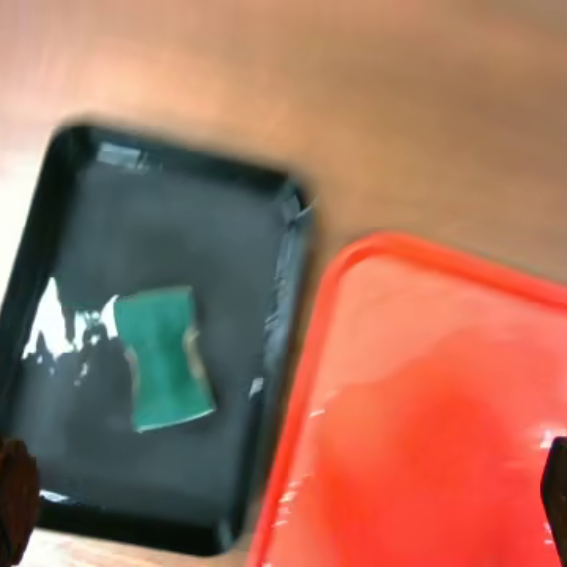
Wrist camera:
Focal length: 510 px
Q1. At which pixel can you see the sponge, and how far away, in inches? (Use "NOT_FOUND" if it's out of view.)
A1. (167, 355), 14.0 inches

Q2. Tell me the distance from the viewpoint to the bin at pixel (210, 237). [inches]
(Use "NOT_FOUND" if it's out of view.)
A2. roughly 15.3 inches

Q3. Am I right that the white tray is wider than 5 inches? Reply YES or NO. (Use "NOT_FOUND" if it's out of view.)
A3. NOT_FOUND

